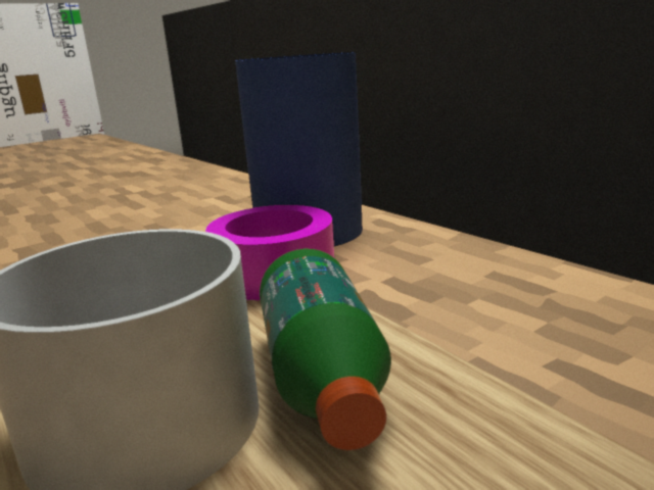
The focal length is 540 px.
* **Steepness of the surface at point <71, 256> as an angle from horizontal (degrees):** 90°
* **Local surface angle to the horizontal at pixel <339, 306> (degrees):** 13°
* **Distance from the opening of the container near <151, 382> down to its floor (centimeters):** 8.6 centimetres
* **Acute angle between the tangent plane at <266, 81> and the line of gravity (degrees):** 0°
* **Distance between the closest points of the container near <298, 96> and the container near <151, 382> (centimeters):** 20.3 centimetres
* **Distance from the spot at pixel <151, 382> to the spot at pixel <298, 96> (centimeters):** 32.6 centimetres
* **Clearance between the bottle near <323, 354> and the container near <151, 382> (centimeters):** 0.9 centimetres
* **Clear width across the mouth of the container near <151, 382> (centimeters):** 11.7 centimetres
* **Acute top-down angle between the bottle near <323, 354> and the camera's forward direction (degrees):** 10°
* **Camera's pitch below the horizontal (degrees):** 20°
